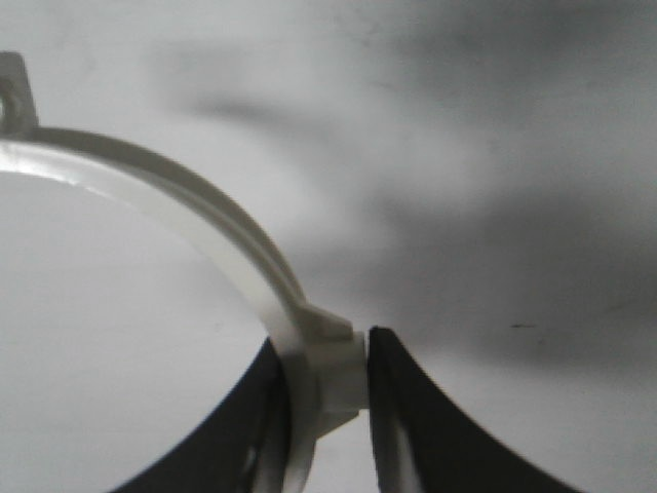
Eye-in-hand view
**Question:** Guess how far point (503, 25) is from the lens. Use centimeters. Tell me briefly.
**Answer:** By my estimate, point (503, 25) is 14.6 centimeters from the camera.

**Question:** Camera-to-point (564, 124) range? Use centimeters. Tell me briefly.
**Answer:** By my estimate, point (564, 124) is 15.3 centimeters from the camera.

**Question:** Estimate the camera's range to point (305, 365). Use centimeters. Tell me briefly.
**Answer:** The scene depth at point (305, 365) is 9.8 centimeters.

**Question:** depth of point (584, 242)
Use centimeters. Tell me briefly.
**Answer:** The scene depth at point (584, 242) is 16.4 centimeters.

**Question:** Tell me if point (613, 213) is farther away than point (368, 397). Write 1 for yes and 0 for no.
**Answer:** 1

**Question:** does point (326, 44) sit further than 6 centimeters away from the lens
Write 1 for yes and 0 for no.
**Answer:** 1

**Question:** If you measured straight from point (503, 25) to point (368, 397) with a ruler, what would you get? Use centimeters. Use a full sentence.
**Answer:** The direct distance between point (503, 25) and point (368, 397) works out to 11.5 centimeters.

